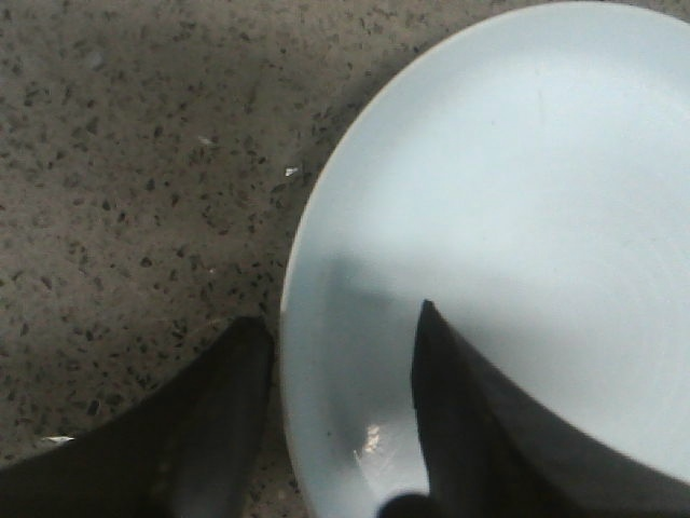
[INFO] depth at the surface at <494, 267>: 15.8 cm
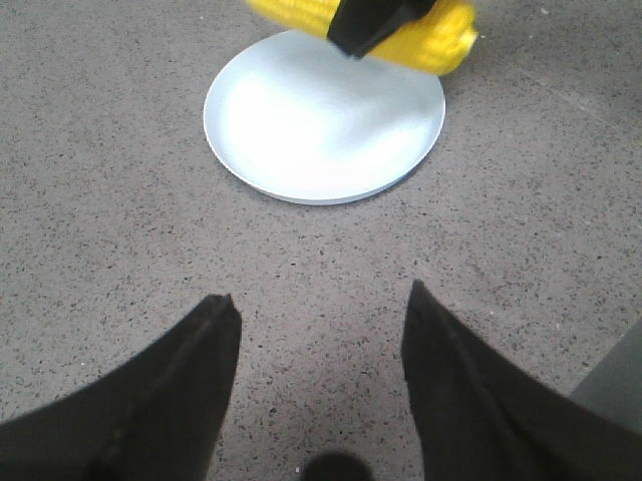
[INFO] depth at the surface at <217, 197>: 35.6 cm
